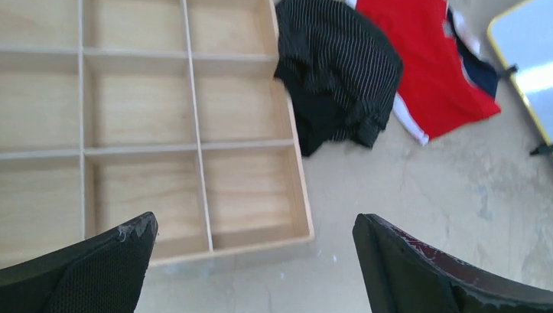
The surface at x=245, y=140 is how far from the camera (inches)? No need to be exact. 16 inches
how much further is the surface at x=518, y=204 than the surface at x=284, y=182 from the cam
I need it in inches. No need to be exact. 5 inches
Which has the larger distance to the camera, the surface at x=398, y=162 or the surface at x=82, y=165? the surface at x=398, y=162
What's the camera's distance to the surface at x=545, y=34 (inches)? No need to be exact. 22 inches
Does the surface at x=161, y=282 sit beyond the 9 inches mark from the camera? yes
